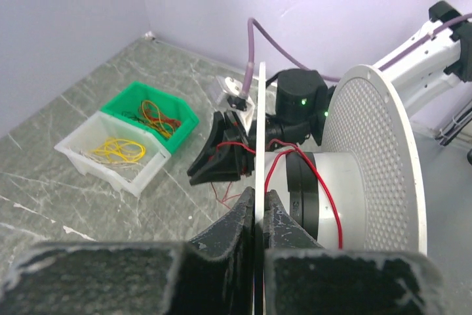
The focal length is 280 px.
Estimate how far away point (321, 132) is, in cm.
44.8
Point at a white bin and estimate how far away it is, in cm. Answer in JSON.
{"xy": [110, 125], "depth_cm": 63.1}
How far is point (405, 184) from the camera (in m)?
0.120
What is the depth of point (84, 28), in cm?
73.6
